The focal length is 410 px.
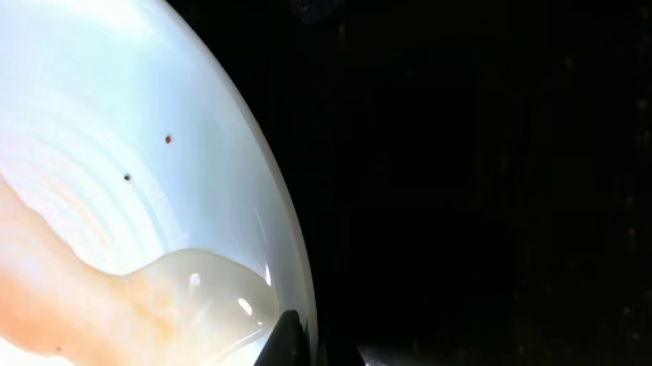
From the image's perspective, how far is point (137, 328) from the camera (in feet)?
0.333

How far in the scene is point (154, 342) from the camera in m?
0.101

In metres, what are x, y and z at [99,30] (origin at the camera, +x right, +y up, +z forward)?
(-0.051, 0.034, 0.090)

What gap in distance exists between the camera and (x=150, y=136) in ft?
0.303

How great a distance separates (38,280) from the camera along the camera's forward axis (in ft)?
0.344

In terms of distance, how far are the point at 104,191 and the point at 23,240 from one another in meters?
0.030

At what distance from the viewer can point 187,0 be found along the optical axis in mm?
92

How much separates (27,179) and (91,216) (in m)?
0.020

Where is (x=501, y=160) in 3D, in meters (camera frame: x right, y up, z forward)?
(0.036, 0.005, 0.087)

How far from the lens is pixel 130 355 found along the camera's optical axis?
10.3 centimetres

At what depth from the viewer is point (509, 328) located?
0.092 m

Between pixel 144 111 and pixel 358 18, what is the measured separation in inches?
2.03

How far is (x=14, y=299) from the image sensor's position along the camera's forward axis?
10.7cm

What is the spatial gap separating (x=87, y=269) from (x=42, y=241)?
0.015 m

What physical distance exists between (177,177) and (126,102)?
21 mm

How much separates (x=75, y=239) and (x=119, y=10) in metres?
0.057

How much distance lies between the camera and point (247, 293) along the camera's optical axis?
0.095 meters

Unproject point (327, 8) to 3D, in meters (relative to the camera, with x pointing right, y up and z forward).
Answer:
(0.000, 0.037, 0.088)
